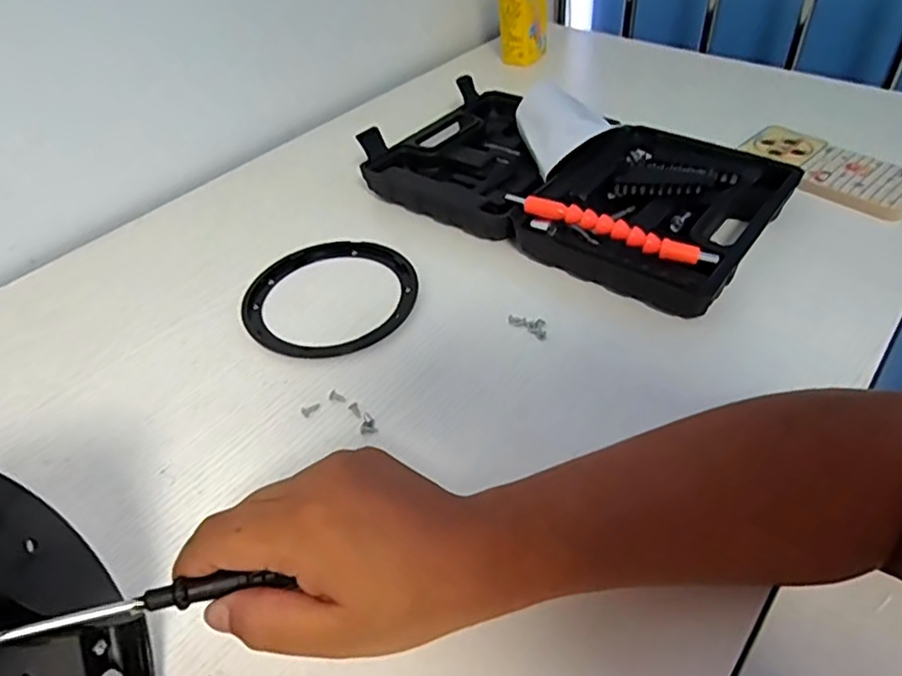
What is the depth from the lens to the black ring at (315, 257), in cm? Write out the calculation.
Opposite edges: (241, 318), (418, 281)
Real size across the line of sight: about 14.0 cm
Size in pixels = sqrt((418 - 241)^2 + (318 - 281)^2) = 181 px
Focal length: about 630 px
Depth = focal length * real size / size in pixels = 630 * 14.0 / 181 = 48.7 cm
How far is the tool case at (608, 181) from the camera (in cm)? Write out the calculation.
Opposite edges: (356, 136), (755, 242)
Real size across the line of sight: about 37.0 cm
Size in pixels = sqrt((755 - 356)^2 + (242 - 136)^2) = 413 px
Depth = focal length * real size / size in pixels = 630 * 37.0 / 413 = 56.4 cm
